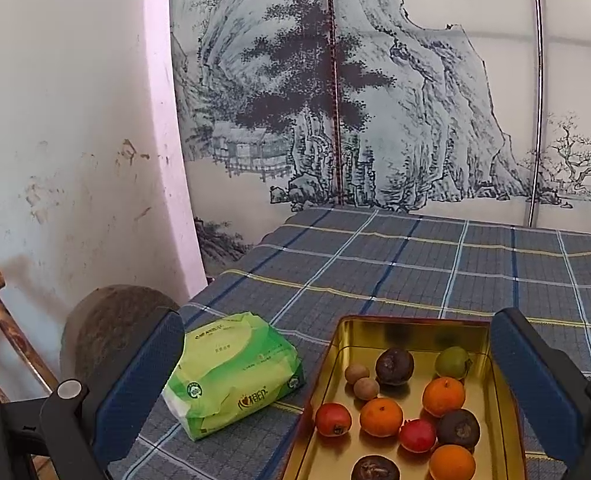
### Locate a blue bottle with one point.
No blue bottle in view, so I can't say.

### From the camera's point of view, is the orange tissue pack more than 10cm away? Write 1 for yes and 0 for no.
I don't see an orange tissue pack.

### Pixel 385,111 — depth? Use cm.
Approx. 79.6cm

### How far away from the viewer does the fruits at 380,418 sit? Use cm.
Approx. 28.4cm

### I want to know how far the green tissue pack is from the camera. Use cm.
Approx. 31.7cm

